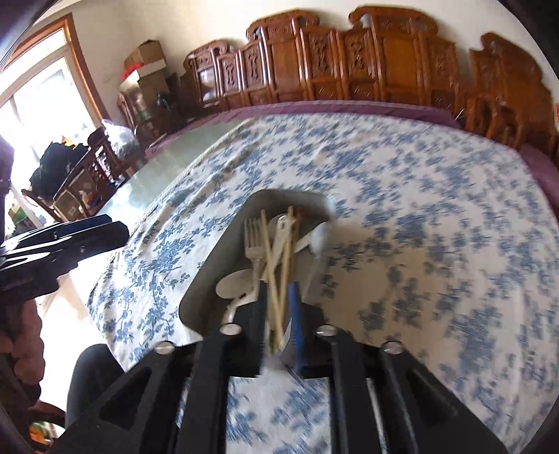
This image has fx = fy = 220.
Does the surface at (x=354, y=293) or the surface at (x=368, y=97) sit farther from the camera? -> surface at (x=368, y=97)
Depth estimate for the surface at (x=363, y=349), please. In centimetres, please. -> 7.0
Which is closer to where the photo was taken from, the surface at (x=330, y=351) or the surface at (x=160, y=211)? -> surface at (x=330, y=351)
